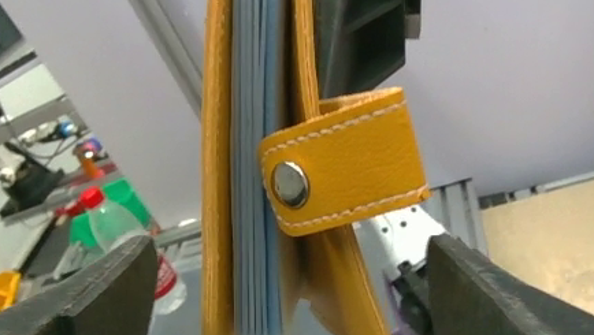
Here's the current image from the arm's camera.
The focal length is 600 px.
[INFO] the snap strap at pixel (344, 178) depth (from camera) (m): 0.11
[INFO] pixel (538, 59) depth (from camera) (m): 0.75
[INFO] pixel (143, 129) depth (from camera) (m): 1.03
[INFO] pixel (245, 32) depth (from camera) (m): 0.12
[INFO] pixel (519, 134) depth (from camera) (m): 0.81
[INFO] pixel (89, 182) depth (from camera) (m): 1.58
